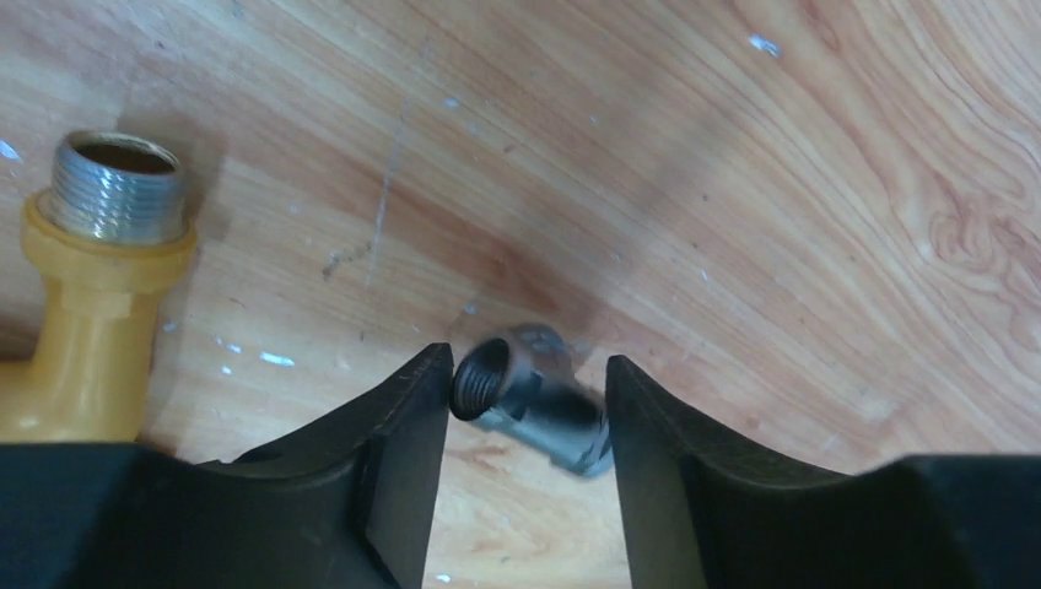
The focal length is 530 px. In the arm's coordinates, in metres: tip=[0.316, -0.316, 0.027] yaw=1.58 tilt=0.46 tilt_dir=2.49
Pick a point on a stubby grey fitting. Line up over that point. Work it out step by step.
Stubby grey fitting: at (532, 399)
Going straight down, the gripper lands at: (527, 365)
Error right in the picture ≈ -0.003 m
Error up in the picture ≈ 0.001 m
Picture right, in the arm's axes = (cos(yaw), sin(yaw)) = (cos(1.58), sin(1.58)) = (-0.009, 1.000)
Picture up, in the arm's axes = (-sin(yaw), cos(yaw)) = (-1.000, -0.009)
Move = error right × picture right + error up × picture up = -0.003 × (-0.009, 1.000) + 0.001 × (-1.000, -0.009) = (-0.001, -0.003) m
New position = tip + move = (0.316, -0.316) + (-0.001, -0.003) = (0.315, -0.319) m
Distance to move = √((-0.001)² + (-0.003)²) = 0.003 m
Lined up to begin with (within 0.02 m)? 0.003 < 0.02, so yes
